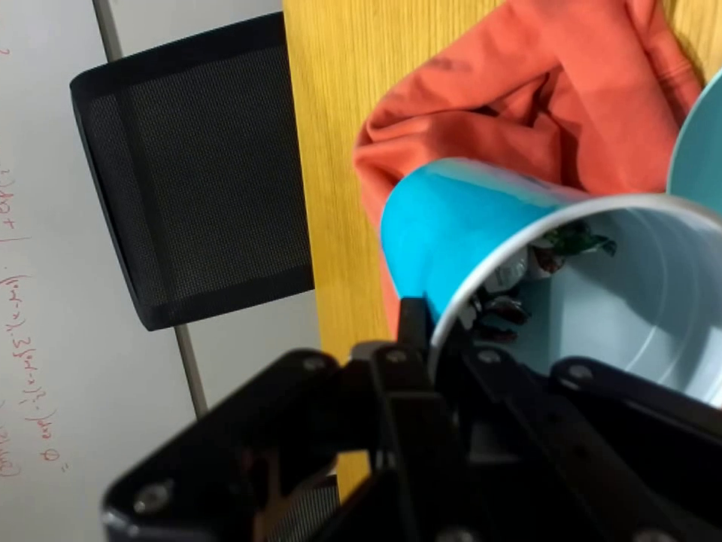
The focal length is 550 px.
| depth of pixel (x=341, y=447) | 0.12m |
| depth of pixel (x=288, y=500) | 0.11m |
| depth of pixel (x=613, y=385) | 0.12m |
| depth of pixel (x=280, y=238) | 0.92m |
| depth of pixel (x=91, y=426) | 1.59m |
